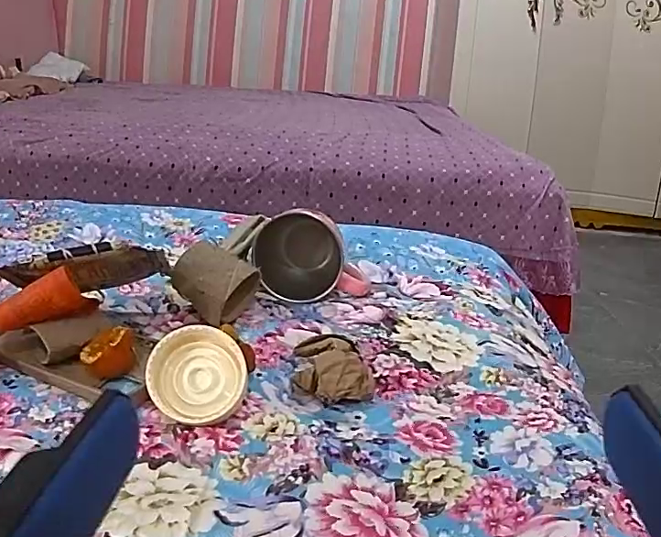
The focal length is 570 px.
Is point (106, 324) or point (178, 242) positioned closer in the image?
point (106, 324)

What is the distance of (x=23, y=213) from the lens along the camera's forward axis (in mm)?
598

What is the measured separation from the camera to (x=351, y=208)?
1169 mm

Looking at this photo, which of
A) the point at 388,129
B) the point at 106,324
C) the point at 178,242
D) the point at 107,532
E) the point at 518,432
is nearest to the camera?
the point at 107,532

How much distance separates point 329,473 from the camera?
289 mm

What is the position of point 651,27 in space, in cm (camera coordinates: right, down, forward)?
(157.2, -116.5, 226.6)

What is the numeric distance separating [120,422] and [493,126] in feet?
8.438

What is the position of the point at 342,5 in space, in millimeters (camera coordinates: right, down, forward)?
(53, -1415, 2826)

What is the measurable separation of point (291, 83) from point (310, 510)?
294.9 cm

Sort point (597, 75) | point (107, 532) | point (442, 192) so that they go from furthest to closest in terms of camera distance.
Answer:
point (597, 75), point (442, 192), point (107, 532)

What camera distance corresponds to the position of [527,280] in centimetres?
120.8

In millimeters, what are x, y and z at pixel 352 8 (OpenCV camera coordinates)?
(109, -1403, 2834)

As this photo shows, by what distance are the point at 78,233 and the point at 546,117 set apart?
2366mm

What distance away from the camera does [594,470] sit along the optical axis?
286 millimetres

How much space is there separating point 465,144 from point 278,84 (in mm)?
1795

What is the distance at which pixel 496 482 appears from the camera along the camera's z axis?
27.9cm

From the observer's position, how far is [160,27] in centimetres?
285.6

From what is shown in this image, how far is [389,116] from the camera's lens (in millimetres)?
1902

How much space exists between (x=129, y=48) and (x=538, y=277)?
8.725 feet

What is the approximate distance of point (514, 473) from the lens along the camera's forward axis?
0.935 ft

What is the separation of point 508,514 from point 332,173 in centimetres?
94.9

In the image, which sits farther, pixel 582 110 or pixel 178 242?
pixel 582 110

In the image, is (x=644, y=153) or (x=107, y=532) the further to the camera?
(x=644, y=153)
